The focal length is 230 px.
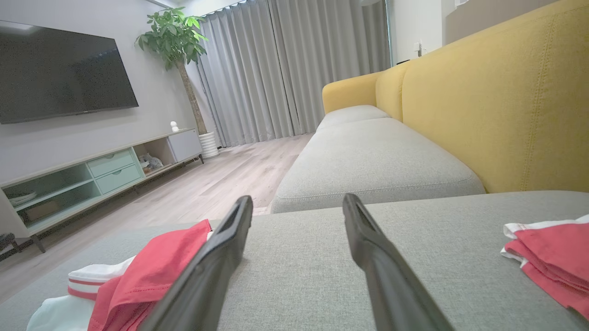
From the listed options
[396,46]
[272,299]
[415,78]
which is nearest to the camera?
[272,299]

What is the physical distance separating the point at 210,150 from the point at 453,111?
10.277 ft

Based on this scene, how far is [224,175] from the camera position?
2273 mm

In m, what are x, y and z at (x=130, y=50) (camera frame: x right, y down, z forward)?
(-1.899, -1.543, 2.543)

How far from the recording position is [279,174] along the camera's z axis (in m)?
1.96

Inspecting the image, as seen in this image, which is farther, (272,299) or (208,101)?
(208,101)

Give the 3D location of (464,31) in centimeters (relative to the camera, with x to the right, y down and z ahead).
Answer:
(91.2, -82.6, 117.6)

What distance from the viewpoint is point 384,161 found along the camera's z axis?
66.9cm

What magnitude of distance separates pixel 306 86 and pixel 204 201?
250.0cm

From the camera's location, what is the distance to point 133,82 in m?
2.56

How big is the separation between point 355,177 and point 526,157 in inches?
14.24

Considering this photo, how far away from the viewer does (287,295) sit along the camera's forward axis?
0.26 metres

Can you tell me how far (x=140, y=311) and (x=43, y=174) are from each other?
203.5 centimetres

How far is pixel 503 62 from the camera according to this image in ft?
1.53

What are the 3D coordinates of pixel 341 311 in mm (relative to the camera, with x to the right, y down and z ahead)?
(46, 127, 223)

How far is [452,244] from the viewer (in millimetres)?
281

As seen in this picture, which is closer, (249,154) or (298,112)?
(249,154)

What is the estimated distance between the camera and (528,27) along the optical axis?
412 mm

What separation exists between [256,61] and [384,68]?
6.140 feet

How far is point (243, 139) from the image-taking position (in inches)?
155.04

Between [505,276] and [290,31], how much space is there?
3763 mm

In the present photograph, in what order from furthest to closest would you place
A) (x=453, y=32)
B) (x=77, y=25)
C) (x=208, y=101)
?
1. (x=208, y=101)
2. (x=77, y=25)
3. (x=453, y=32)

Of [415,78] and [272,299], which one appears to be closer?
[272,299]
